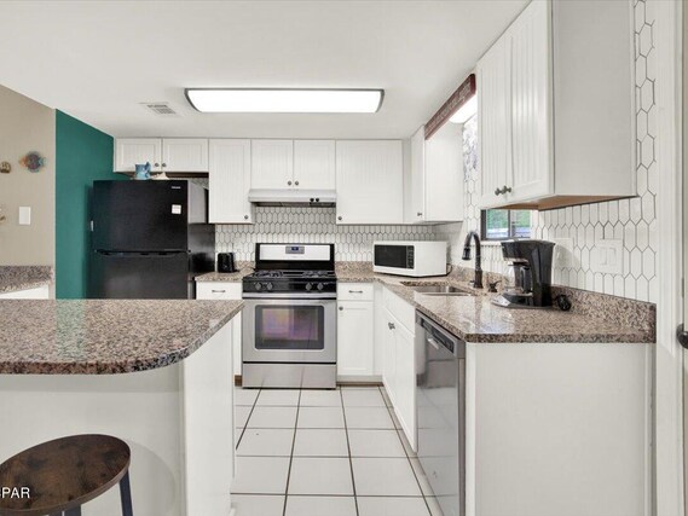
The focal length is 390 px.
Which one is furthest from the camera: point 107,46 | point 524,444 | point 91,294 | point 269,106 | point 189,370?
point 91,294

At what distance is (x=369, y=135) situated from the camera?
3.52 m

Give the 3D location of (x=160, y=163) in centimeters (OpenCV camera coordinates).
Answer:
(-169, -86, 351)

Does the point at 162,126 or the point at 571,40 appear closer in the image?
the point at 571,40

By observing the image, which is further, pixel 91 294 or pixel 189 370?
pixel 91 294

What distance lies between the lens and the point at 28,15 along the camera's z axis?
1682 millimetres

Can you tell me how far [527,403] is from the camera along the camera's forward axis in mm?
1380

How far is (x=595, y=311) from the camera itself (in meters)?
1.64

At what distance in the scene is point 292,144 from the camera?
3577 millimetres

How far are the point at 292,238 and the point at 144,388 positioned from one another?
2.85 metres

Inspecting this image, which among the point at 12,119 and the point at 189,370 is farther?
the point at 12,119

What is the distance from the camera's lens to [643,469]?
1388 millimetres

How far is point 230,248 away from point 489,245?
2452 mm

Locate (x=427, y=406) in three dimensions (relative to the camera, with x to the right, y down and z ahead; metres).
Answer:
(0.39, 0.71, 1.88)

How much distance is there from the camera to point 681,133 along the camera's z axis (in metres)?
1.32

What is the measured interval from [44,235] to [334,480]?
8.81 ft

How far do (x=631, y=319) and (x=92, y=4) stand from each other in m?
2.50

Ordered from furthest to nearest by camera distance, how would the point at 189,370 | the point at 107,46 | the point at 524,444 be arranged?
the point at 107,46 > the point at 524,444 > the point at 189,370

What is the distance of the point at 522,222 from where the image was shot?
2368mm

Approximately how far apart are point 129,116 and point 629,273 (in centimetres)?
330

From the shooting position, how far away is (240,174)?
355 cm

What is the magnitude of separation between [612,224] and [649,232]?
187mm

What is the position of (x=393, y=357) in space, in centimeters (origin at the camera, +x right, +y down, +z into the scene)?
(34, 69, 275)
